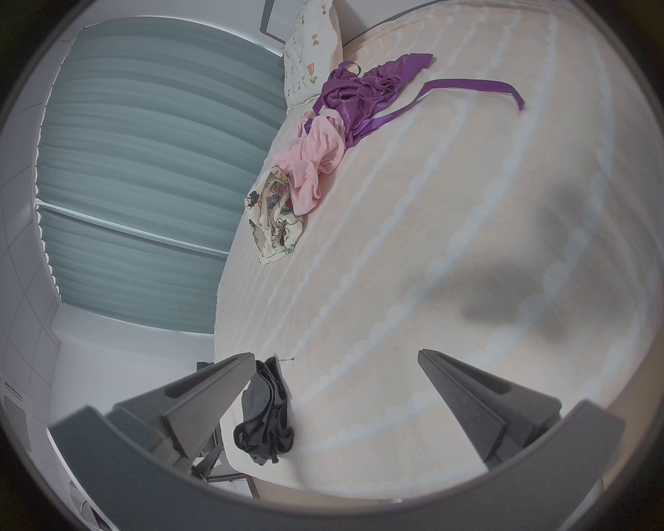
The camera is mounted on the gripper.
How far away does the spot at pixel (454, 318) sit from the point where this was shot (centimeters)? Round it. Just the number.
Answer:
12
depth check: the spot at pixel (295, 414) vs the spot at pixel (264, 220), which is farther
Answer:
spot at pixel (264, 220)
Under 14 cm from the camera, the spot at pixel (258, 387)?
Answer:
no
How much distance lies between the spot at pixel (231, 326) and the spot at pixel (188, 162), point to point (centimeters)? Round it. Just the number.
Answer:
132
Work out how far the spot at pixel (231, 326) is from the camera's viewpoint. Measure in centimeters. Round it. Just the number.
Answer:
76
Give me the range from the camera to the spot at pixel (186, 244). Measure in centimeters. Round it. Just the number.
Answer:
144
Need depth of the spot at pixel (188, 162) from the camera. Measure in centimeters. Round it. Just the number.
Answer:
106
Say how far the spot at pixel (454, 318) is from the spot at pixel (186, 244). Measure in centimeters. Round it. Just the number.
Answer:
202
